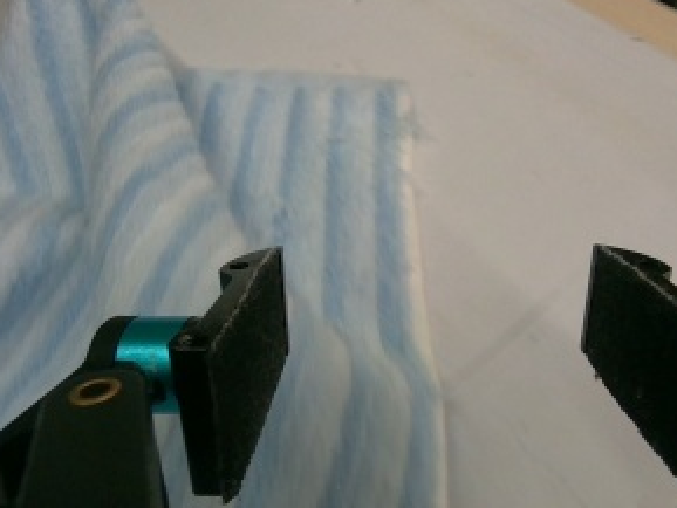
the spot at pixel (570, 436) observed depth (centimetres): 14.4
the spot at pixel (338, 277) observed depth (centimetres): 17.9
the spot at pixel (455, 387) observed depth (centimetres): 15.4
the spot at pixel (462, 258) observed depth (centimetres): 18.1
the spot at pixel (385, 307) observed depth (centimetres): 17.1
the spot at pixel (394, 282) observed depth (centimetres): 17.7
